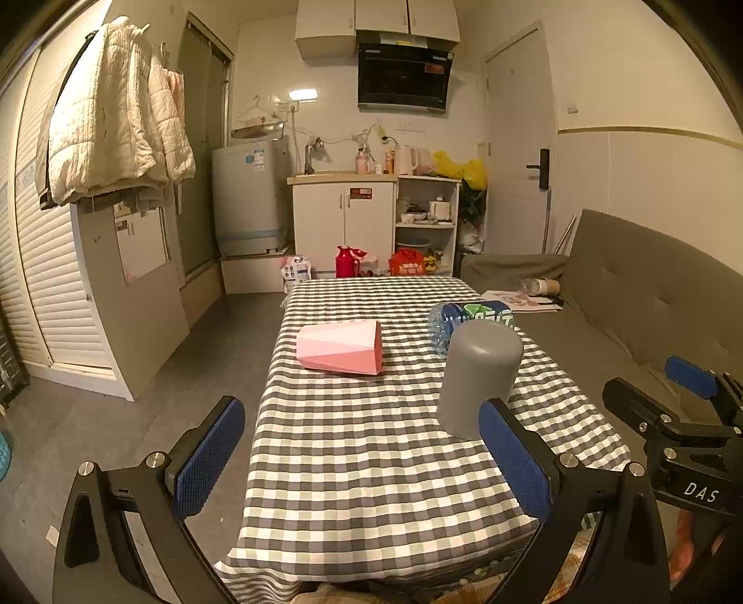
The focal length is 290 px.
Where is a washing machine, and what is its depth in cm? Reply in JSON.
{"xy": [251, 200], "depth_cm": 170.4}
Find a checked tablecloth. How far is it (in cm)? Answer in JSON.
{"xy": [372, 456], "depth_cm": 23.7}
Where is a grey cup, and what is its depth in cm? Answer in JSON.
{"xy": [479, 377], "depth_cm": 21.9}
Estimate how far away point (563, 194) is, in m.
1.144
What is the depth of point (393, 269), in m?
1.954
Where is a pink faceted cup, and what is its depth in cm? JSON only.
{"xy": [342, 349], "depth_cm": 31.8}
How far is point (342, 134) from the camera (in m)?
1.971
